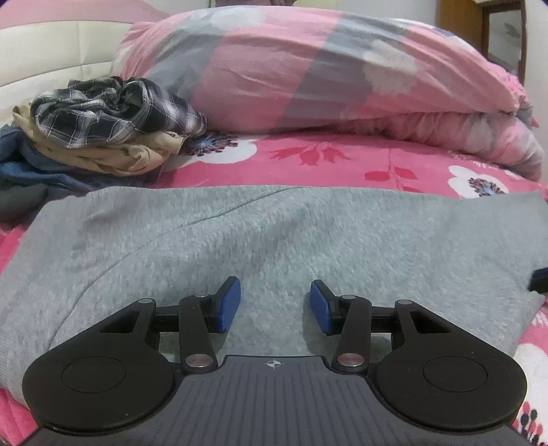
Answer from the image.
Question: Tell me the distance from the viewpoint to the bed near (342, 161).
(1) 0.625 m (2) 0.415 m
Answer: 2

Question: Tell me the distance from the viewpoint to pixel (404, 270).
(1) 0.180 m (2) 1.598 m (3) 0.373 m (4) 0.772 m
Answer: 1

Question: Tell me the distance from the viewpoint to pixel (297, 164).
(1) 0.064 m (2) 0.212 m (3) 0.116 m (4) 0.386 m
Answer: 4

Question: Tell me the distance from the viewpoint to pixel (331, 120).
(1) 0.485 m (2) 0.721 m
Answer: 1

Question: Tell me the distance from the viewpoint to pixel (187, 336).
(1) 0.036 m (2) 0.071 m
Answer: 2

